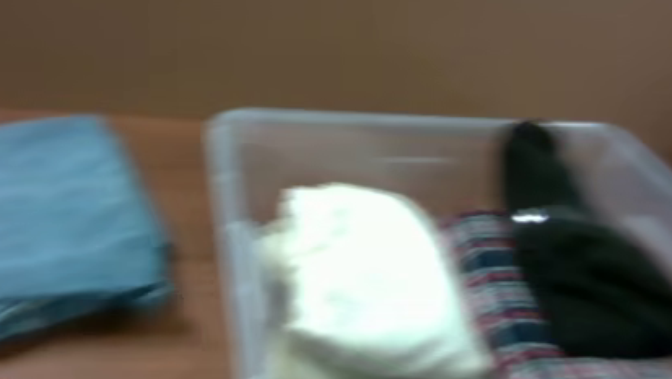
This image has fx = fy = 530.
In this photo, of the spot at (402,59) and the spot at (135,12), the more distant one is the spot at (402,59).
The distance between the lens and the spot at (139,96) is 61.0 cm.
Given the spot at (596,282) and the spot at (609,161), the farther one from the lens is the spot at (609,161).
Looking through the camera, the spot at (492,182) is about 50.8 cm away.
